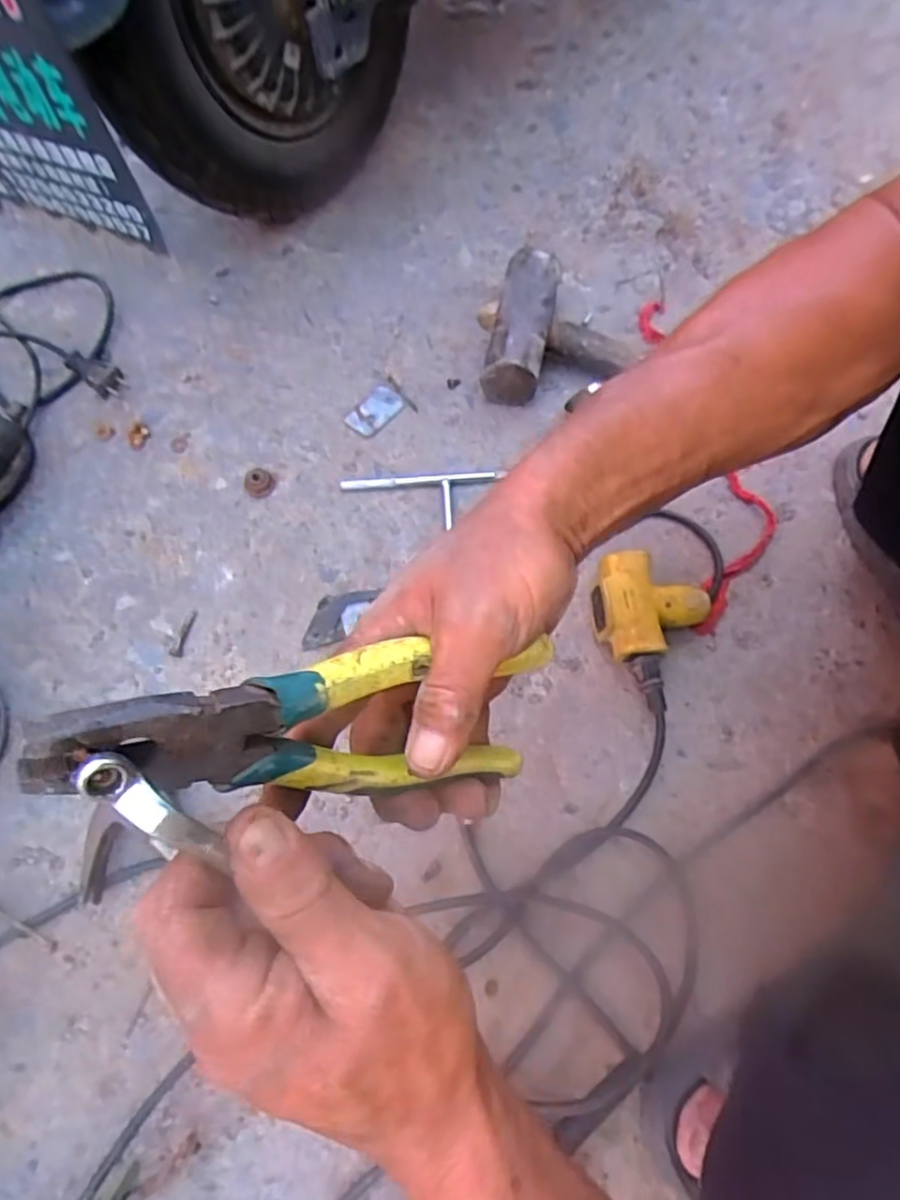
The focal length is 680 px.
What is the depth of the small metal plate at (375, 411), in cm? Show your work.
Opposite edges: (354, 432), (398, 391)
Actual size ~ 5.6 cm
Apparent size = sqrt((398 - 354)**2 + (432 - 391)**2) = 60 px
Depth = focal length * actual size / apparent size = 680 * 5.6 / 60 = 63.5 cm
